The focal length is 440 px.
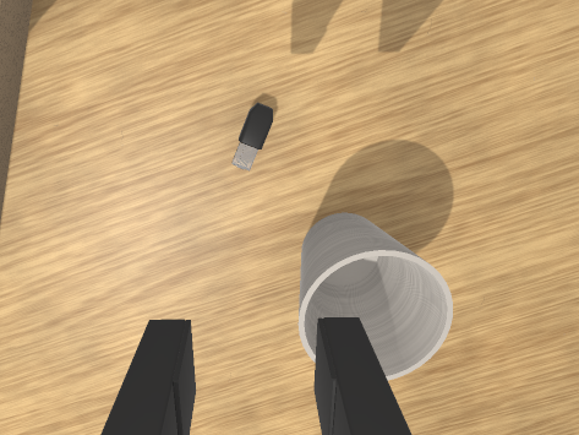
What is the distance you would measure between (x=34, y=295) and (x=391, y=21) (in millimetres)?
290

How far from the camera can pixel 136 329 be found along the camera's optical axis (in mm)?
314

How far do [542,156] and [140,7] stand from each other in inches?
10.30

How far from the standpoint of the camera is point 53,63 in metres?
0.246

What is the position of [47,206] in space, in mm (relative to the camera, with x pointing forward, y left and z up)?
(275, 157, 7)

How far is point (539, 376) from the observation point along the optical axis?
362 mm

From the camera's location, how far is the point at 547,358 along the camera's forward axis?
0.356 metres

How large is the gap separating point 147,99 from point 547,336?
330 millimetres

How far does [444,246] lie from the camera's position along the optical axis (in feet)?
1.028

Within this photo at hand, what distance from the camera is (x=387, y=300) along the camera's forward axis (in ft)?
0.928

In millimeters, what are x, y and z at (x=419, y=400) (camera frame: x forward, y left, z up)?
(360, -101, -143)

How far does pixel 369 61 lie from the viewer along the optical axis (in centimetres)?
26.4

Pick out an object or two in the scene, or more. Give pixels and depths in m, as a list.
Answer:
- plug (252, 135): 0.258 m
- cup (372, 292): 0.296 m

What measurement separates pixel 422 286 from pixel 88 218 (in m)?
0.210

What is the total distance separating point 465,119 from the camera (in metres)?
0.283
